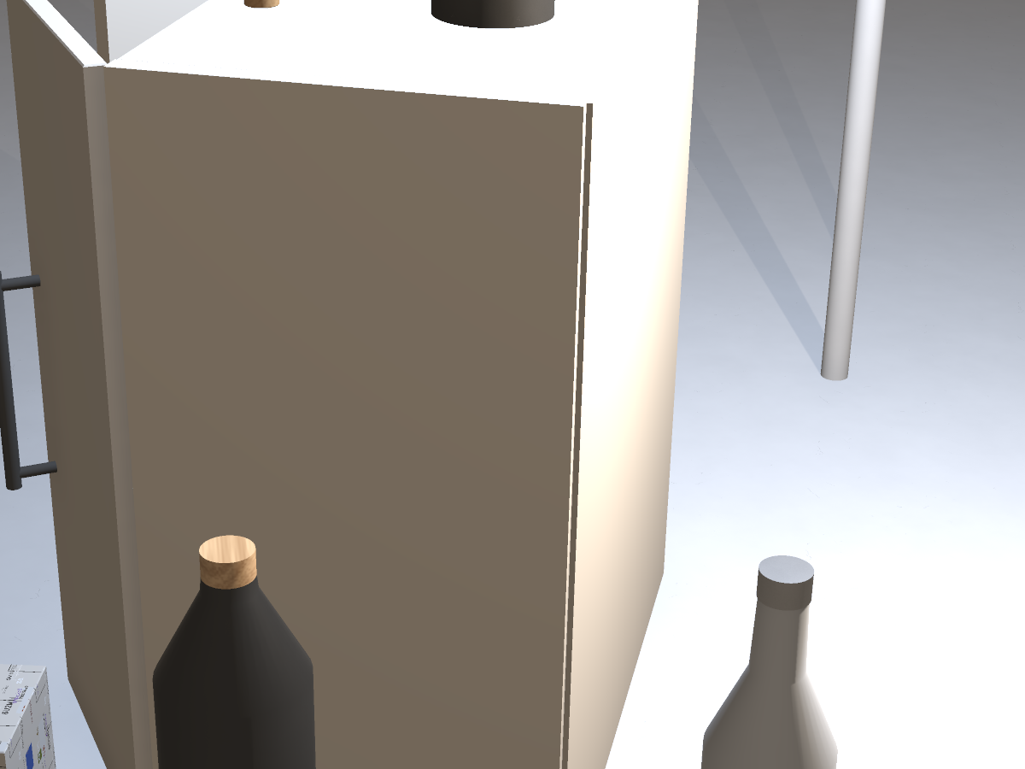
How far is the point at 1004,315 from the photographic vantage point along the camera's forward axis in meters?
2.17

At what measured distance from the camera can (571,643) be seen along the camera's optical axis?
1.16 meters

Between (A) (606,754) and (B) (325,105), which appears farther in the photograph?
(A) (606,754)

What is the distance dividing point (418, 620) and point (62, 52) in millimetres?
392

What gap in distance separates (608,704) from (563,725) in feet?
0.61

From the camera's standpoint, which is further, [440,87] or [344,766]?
[344,766]

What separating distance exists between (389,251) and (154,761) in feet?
1.32

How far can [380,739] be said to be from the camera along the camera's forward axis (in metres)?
1.21

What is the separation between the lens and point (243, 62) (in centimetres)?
107.9

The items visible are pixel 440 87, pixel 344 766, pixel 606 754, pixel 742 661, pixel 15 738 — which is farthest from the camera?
pixel 742 661

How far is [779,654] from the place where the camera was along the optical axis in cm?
105.7

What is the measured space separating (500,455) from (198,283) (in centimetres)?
19.8

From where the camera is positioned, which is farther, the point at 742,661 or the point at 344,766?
the point at 742,661

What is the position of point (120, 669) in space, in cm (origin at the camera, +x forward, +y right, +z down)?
(125.9, -25.5, 18.5)

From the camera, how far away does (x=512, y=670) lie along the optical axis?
1.17 m

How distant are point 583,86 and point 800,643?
12.79 inches

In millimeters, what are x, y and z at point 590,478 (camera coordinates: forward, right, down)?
(1160, 47, 56)

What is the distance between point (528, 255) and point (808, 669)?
0.58 metres

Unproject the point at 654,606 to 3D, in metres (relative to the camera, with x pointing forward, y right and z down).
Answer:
(1.591, 0.117, 0.182)

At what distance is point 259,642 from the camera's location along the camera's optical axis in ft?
3.41

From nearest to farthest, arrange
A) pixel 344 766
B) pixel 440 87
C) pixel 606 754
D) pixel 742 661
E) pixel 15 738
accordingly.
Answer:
pixel 440 87 < pixel 15 738 < pixel 344 766 < pixel 606 754 < pixel 742 661

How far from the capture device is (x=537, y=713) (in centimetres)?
117.7

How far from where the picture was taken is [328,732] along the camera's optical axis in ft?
3.99
